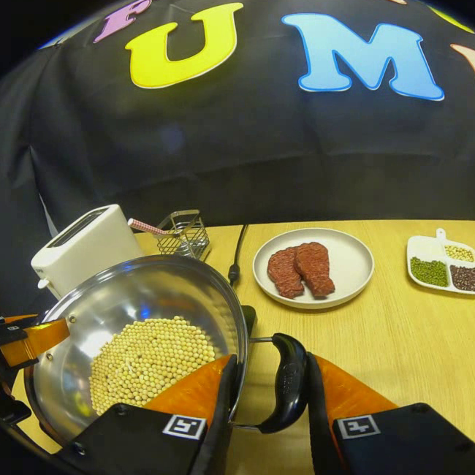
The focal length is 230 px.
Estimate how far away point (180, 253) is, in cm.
44.9
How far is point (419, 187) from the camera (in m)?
0.481
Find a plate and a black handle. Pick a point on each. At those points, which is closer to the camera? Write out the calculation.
Plate: at (351, 256), depth ≈ 42.9 cm
Black handle: at (292, 367), depth ≈ 11.9 cm
Compare the depths: 11.9 < 42.9
Closer: black handle
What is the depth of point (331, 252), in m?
0.449
